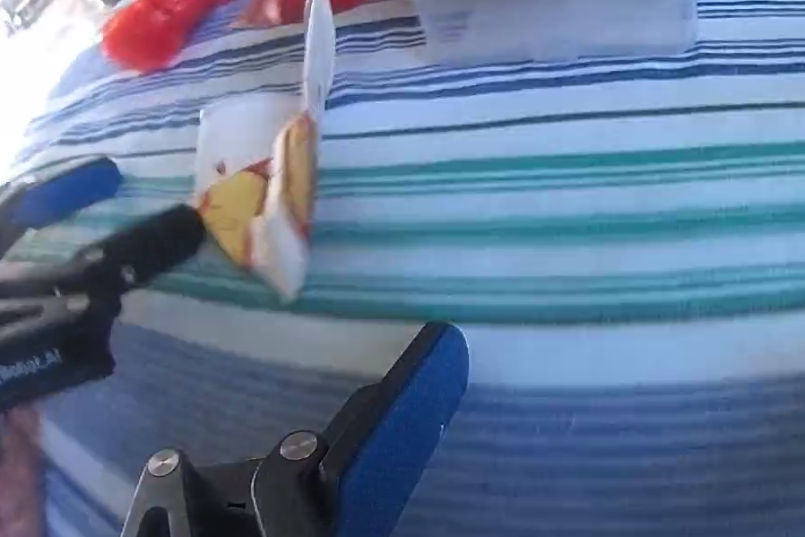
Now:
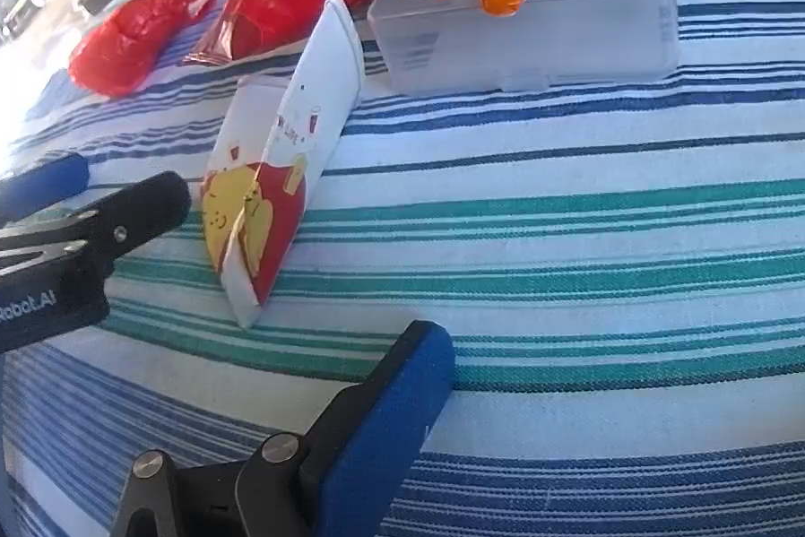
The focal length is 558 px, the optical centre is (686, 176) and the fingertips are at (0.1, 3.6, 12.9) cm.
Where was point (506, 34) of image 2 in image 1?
[538, 10]
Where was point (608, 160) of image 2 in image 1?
[631, 123]
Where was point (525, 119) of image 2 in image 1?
[556, 86]
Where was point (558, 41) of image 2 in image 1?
[587, 17]
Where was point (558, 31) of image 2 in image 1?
[587, 8]
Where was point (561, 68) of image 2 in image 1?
[589, 41]
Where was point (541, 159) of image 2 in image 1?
[570, 121]
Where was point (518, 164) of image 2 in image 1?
[549, 125]
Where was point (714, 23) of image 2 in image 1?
[729, 4]
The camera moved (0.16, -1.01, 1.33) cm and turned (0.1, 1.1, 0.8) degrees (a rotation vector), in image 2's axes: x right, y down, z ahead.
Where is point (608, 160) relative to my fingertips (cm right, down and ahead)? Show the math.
Same point in image 1: (631, 123)
Lens distortion: small
With the camera's turn undone = (631, 123) rotated by (-0.1, -1.1, -0.8) degrees = (619, 125)
Shift in y = 125 - 160 = -35 px
Pixels from centre = 125 - 176 = -51 px
Depth = (focal length * move down - pixels from centre * move ahead) / shift = (558 * (-1.01) - (-51) * 1.33) / (-35) = (-563.58 - (-67.83)) / (-35) = -495.75 / (-35) = 14.2 cm
Right of the camera = (x - centre x) * depth / focal length = (608 - 686) * 14.2 / 558 = -2.0 cm
Down from the camera = (y - centre y) * depth / focal length = (160 - 176) * 14.2 / 558 = -0.4 cm
Offset = (right, down, depth) - fingertips = (-2.0, -0.4, 14.2) - (0.1, 3.6, 12.9) = (-2.1, -4.0, 1.3) cm
Between the fingers? no
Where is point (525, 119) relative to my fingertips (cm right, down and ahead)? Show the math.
Same point in image 1: (556, 86)
Lens distortion: small
With the camera's turn undone = (556, 86) rotated by (-0.1, -1.1, -0.8) degrees = (543, 88)
Shift in y = 88 - 119 = -31 px
Pixels from centre = 88 - 176 = -88 px
Depth = (focal length * move down - pixels from centre * move ahead) / shift = (558 * (-1.01) - (-88) * 1.33) / (-31) = (-563.58 - (-117.04)) / (-31) = -446.54 / (-31) = 14.4 cm
Right of the camera = (x - centre x) * depth / focal length = (525 - 686) * 14.4 / 558 = -4.2 cm
Down from the camera = (y - centre y) * depth / focal length = (119 - 176) * 14.4 / 558 = -1.5 cm
Offset = (right, down, depth) - fingertips = (-4.2, -1.5, 14.4) - (0.1, 3.6, 12.9) = (-4.3, -5.1, 1.5) cm
Between the fingers? no
